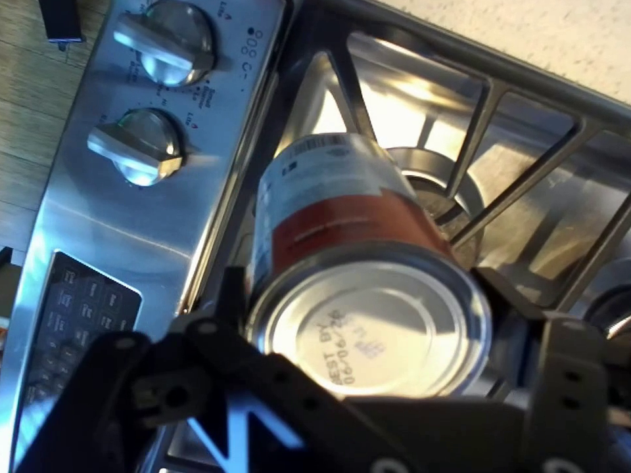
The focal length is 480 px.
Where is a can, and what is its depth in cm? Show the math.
Location: (370, 306)
Opposite edges: (250, 264), (459, 266)
Apparent size = √((459 − 250)² + (266 − 264)²) = 209 px
Real size ≈ 6.2 cm
Distance from the camera = focal length × real size ÷ apparent size = 480 × 6.2 ÷ 209 = 14.2 cm
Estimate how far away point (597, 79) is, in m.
0.33
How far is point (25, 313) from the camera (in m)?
0.42
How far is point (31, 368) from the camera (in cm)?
44.6
